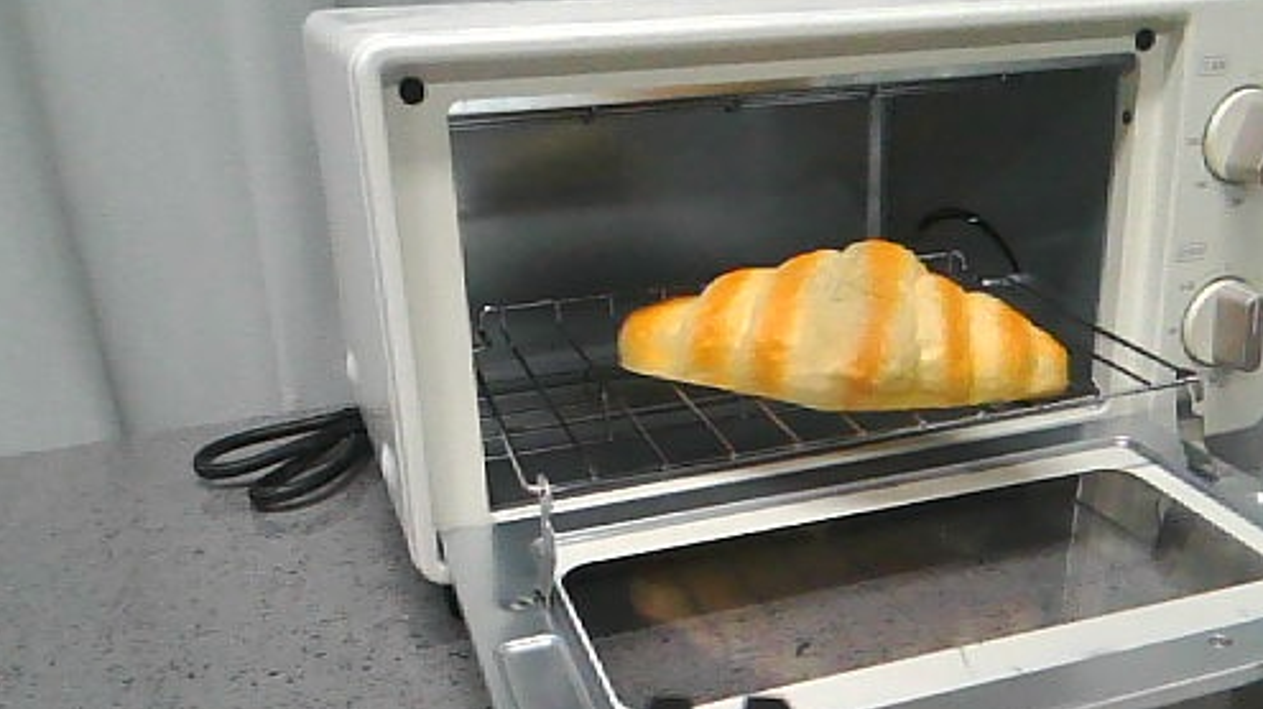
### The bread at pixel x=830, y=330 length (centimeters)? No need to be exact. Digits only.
14

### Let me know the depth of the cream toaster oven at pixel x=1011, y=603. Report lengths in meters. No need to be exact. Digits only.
0.44

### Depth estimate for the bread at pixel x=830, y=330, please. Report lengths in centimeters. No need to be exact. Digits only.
41

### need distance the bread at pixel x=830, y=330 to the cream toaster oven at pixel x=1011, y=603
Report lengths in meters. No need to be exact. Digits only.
0.12

